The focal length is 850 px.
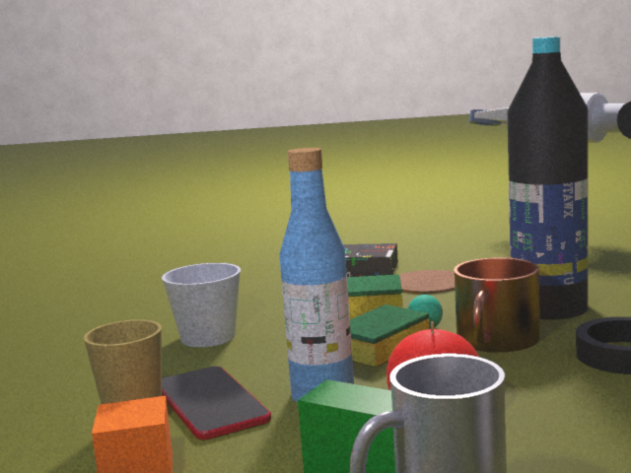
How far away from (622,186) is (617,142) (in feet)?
2.197

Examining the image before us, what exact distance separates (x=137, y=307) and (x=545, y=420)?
59.3cm

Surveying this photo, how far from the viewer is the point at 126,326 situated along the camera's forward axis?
0.771m

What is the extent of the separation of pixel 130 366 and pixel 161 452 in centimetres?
9.8

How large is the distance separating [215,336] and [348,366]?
0.221 m

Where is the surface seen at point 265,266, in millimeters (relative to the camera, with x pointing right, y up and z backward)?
(-75, -45, -1280)

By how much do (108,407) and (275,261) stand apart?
641 mm

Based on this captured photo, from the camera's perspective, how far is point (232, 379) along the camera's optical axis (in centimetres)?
83.3

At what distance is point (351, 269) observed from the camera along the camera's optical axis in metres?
1.182

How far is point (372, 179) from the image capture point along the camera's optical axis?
1.984 metres

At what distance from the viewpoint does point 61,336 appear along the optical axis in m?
1.029

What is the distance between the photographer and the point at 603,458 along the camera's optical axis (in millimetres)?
643

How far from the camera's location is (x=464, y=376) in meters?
0.575

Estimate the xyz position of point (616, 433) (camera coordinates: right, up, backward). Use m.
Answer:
(0.243, -0.159, -0.681)

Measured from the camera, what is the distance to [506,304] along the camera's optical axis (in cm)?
85.8

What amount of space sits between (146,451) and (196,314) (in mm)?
305

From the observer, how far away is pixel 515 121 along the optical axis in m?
0.930

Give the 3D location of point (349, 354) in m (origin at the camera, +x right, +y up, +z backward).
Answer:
(0.031, -0.109, -0.784)
